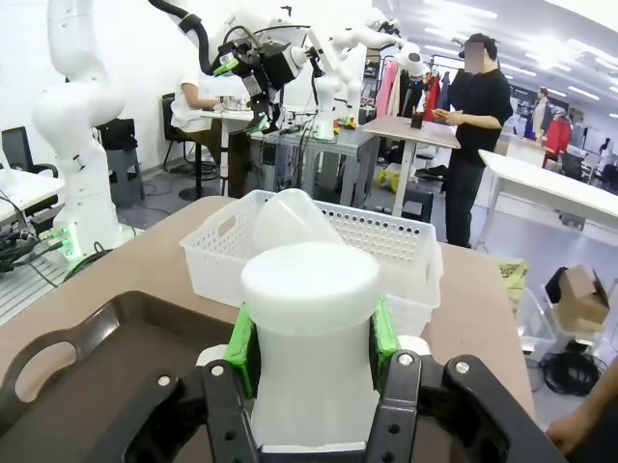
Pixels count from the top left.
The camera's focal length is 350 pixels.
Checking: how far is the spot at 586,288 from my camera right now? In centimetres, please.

148.5 centimetres.

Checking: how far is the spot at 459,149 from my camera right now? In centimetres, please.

200.1 centimetres.

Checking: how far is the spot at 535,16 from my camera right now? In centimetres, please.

376.9 centimetres.

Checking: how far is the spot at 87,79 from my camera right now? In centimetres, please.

56.7 centimetres.

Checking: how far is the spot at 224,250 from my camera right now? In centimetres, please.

47.6 centimetres.

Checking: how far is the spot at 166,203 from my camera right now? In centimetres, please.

281.9 centimetres.

